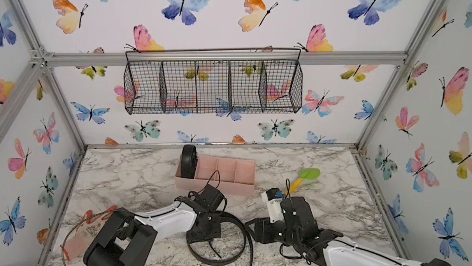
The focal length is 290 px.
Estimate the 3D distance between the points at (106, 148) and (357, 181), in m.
1.025
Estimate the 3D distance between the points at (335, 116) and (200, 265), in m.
0.779
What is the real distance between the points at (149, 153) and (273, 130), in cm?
53.0
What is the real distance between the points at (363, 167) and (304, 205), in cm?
66.9
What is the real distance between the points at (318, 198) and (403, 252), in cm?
31.5
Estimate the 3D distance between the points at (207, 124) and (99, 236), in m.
0.783
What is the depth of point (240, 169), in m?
1.149
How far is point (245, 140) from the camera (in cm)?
127.2
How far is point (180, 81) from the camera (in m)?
0.996
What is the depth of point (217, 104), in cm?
112.1
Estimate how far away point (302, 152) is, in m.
1.221
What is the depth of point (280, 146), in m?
1.249
